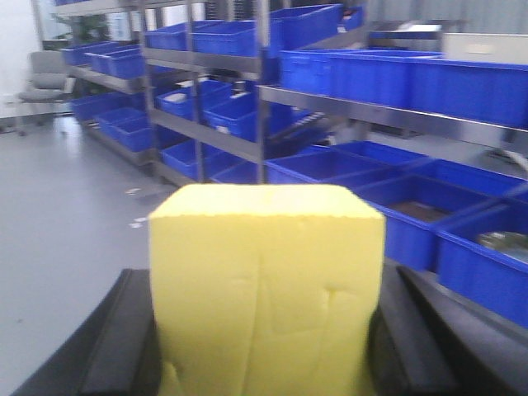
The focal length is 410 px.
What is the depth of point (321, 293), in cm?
8.9
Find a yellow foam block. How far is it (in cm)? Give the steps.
Pixel: (266, 289)
Edges: (152, 289), (379, 289)
Size in pixels = 379 − 152 = 227 px
Physical size ≈ 5.0 cm
Distance = focal length × physical size / size in pixels = 410 × 5.0 / 227 = 9.0 cm
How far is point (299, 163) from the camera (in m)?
1.796
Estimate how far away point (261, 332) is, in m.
0.089
